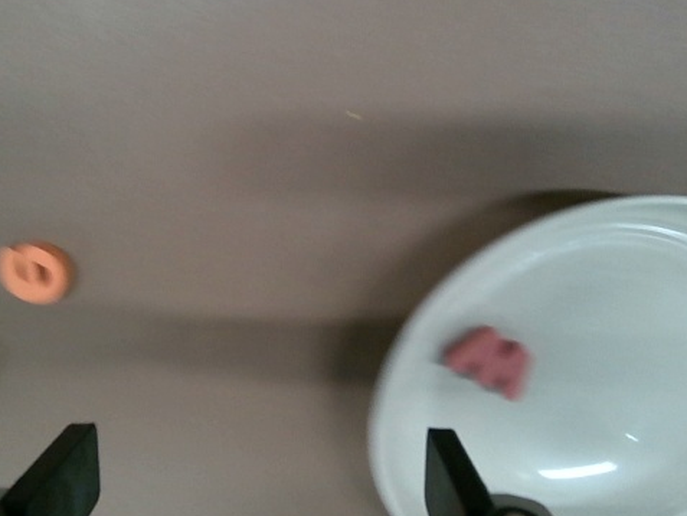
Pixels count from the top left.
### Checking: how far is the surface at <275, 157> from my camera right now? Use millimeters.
I'd say 219 millimeters.

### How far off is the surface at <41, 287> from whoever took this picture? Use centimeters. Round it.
About 23 centimeters from the camera.

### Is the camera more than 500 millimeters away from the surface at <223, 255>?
No

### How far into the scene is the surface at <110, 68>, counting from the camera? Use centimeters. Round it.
Looks like 20 centimeters.

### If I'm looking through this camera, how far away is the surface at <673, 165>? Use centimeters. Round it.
Around 23 centimeters.

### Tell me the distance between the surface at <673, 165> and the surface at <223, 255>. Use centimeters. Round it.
Just about 19 centimeters.

